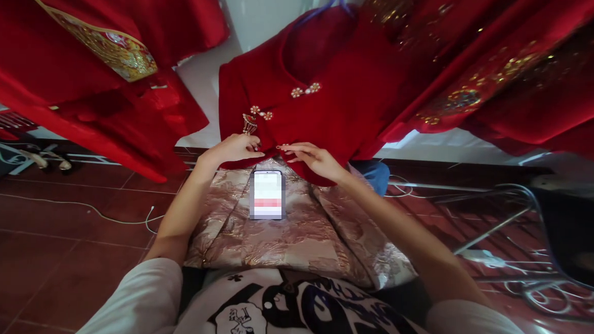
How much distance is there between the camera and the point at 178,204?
10.21 inches

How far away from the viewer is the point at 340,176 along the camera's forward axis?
1.083ft

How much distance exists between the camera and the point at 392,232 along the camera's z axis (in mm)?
311

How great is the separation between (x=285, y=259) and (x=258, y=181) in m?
0.52

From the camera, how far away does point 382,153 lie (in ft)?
3.84

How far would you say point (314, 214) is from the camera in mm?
358

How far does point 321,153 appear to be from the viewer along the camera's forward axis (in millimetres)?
333

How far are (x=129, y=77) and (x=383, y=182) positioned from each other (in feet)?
2.50

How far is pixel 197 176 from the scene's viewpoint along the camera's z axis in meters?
0.27

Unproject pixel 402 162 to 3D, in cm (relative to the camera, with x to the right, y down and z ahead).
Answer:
(70.3, -4.0, 131.4)

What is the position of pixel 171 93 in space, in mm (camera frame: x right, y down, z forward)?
(-483, -378, 573)

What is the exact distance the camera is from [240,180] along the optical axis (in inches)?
16.64

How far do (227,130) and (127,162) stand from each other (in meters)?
0.42

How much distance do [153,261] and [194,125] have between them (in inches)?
31.13

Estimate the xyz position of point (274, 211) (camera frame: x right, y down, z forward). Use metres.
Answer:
(-0.054, 0.140, 0.389)

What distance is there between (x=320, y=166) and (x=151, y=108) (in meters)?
0.68

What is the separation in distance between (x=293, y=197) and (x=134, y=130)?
25.04 inches

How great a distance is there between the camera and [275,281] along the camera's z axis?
0.21 m
